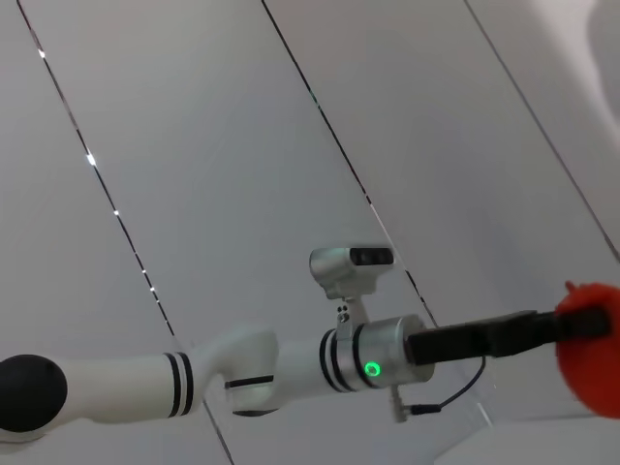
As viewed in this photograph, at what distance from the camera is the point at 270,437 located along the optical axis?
888 millimetres

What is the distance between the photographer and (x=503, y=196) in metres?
0.777

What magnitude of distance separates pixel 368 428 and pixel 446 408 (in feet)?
0.459

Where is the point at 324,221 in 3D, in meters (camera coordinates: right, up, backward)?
(0.013, 0.021, -1.004)

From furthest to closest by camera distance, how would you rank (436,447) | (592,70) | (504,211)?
(436,447) → (504,211) → (592,70)

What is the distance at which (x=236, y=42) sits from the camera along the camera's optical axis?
1036mm

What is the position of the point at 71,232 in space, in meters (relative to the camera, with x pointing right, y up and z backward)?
(-0.361, 0.001, -0.869)

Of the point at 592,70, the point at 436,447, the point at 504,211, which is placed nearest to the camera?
the point at 592,70

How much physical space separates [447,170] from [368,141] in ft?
0.594

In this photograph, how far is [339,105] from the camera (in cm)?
102.1

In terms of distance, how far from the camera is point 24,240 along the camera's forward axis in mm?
846

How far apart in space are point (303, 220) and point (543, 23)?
0.488 m

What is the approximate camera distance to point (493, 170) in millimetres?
777

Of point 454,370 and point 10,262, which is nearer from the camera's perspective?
point 10,262

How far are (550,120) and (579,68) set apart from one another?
70 mm

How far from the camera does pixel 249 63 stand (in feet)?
3.391

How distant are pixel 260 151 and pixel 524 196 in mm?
450

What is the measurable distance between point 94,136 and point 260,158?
26.3 cm

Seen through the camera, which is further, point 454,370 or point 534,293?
point 454,370

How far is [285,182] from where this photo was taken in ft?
3.285

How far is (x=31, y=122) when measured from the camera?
89.4cm

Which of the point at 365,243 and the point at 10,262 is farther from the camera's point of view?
the point at 365,243

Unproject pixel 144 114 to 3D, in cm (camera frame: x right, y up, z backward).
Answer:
(-27.9, 19.3, -95.7)
